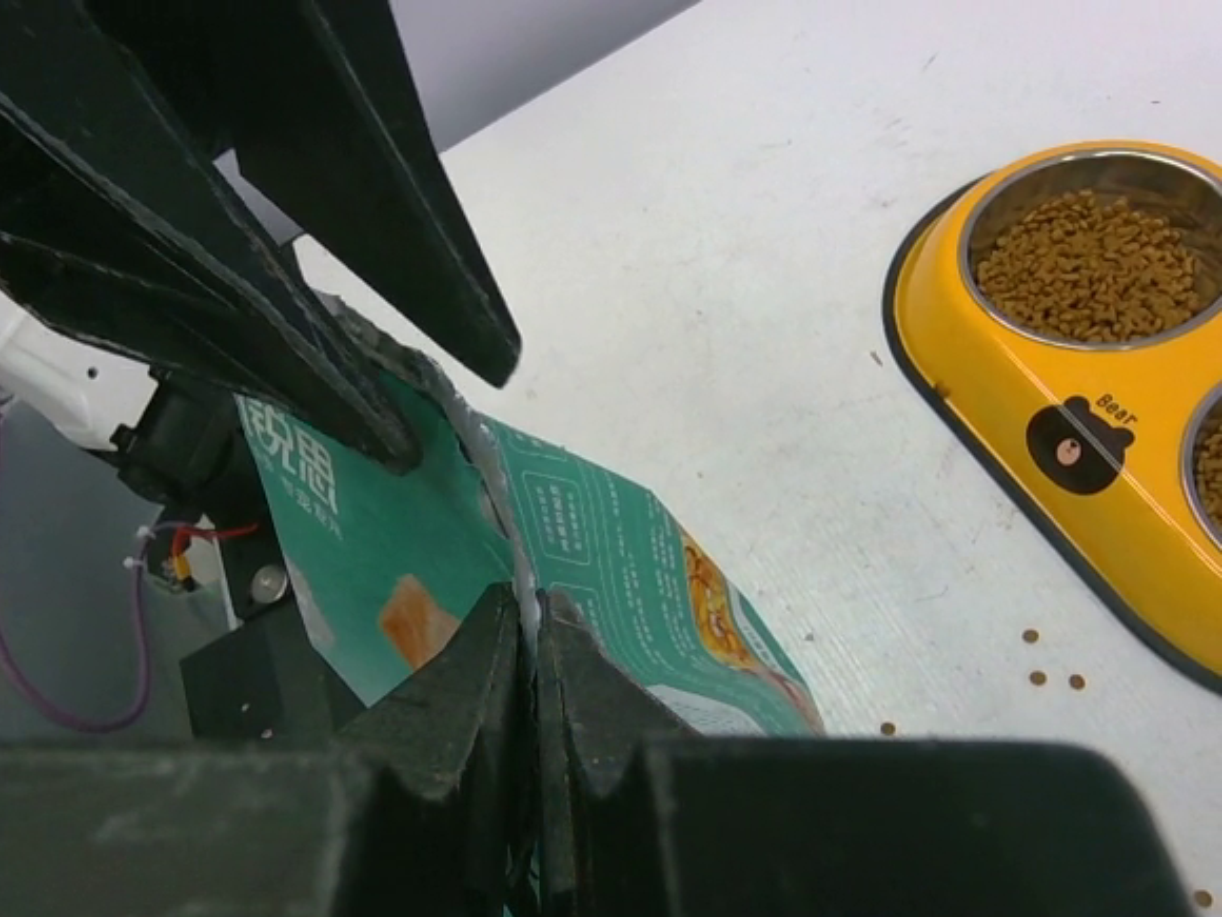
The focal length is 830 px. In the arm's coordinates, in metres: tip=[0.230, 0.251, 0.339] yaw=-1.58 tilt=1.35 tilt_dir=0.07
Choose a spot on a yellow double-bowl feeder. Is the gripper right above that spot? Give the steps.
Yellow double-bowl feeder: pixel (1083, 431)
Going straight down, the gripper lands at: (527, 607)
Error right in the image: about 0.194 m
Error up in the image: about 0.170 m
Image right, in the arm's axes = (cos(yaw), sin(yaw)) = (cos(-1.58), sin(-1.58)) = (-0.009, -1.000)
Image up, in the arm's axes = (-sin(yaw), cos(yaw)) = (1.000, -0.009)
Move = error right * image right + error up * image up = 0.194 * (-0.009, -1.000) + 0.170 * (1.000, -0.009) = (0.168, -0.196) m
New position = tip + move = (0.230, 0.251) + (0.168, -0.196) = (0.398, 0.055) m
Length of the move = sqrt(0.168^2 + (-0.196)^2) = 0.258 m
Lined up (within 0.02 m)? 0.258 >= 0.02, so no
